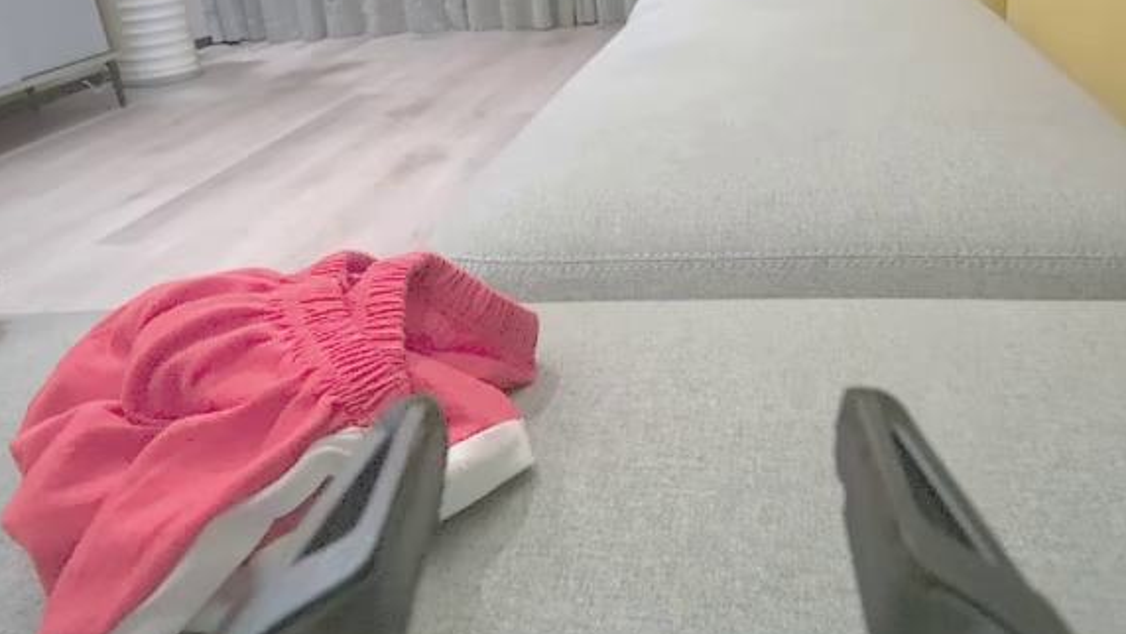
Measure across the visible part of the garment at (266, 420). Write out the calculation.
Actual size ~ 16.5 cm
Edges: (28, 550), (497, 295)
Size in the image = sqrt((497 - 28)**2 + (550 - 295)**2) = 534 px
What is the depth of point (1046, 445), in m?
0.32
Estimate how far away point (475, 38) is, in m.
3.55
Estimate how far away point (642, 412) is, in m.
0.35
